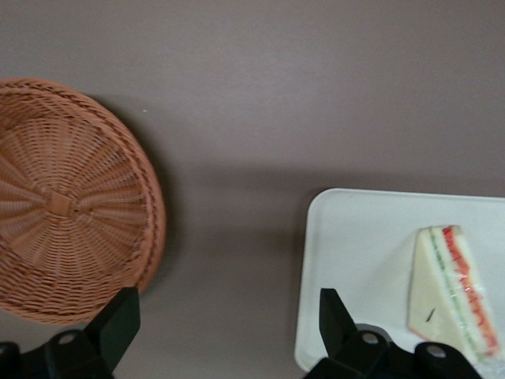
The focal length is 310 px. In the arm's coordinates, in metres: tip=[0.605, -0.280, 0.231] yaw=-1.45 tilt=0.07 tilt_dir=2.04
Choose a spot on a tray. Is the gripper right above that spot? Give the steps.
Tray: pixel (347, 260)
Spot straight below the gripper: (256, 200)
Offset right in the picture ≈ 0.117 m
Offset up in the picture ≈ -0.080 m
Picture right, in the arm's axes = (cos(yaw), sin(yaw)) = (cos(-1.45), sin(-1.45)) = (0.121, -0.993)
Picture up, in the arm's axes = (-sin(yaw), cos(yaw)) = (0.993, 0.121)
Move = offset right × picture right + offset up × picture up = 0.117 × (0.121, -0.993) + (-0.080) × (0.993, 0.121) = (-0.065, -0.126) m
New position = tip + move = (0.605, -0.280) + (-0.065, -0.126) = (0.540, -0.406) m
Length of the move = √((-0.065)² + (-0.126)²) = 0.142 m
Lined up (within 0.02 m)? 0.142 ≥ 0.02, so no
